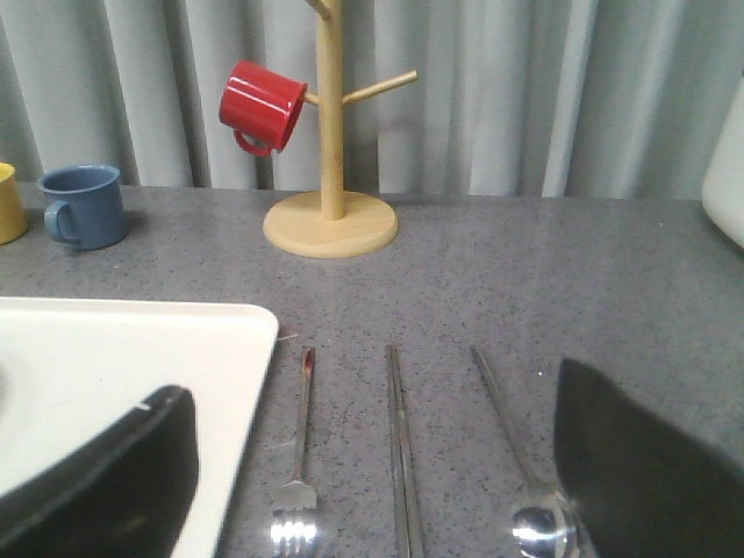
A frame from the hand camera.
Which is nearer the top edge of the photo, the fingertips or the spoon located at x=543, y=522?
the fingertips
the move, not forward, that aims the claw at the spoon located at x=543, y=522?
3.7 inches to the right and 7.1 inches down
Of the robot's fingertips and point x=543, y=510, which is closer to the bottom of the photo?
point x=543, y=510
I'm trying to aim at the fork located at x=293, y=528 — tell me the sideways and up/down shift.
1.8 inches to the left and 7.0 inches down
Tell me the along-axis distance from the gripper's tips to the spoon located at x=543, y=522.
6.2 inches
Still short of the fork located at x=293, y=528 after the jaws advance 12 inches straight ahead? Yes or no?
no
